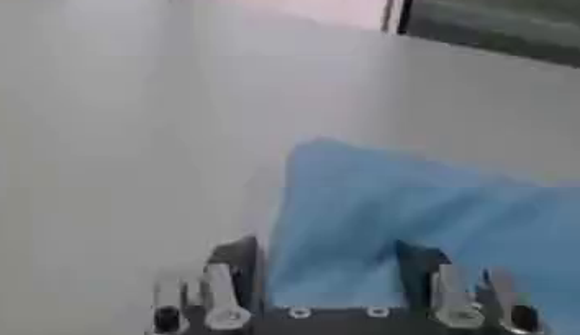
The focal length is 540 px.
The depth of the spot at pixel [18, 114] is 28.2 cm.
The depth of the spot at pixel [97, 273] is 19.9 cm.
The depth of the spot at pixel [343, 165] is 26.0 cm.
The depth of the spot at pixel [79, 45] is 36.7 cm.
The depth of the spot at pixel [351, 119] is 31.8 cm.
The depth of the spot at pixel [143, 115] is 29.5 cm.
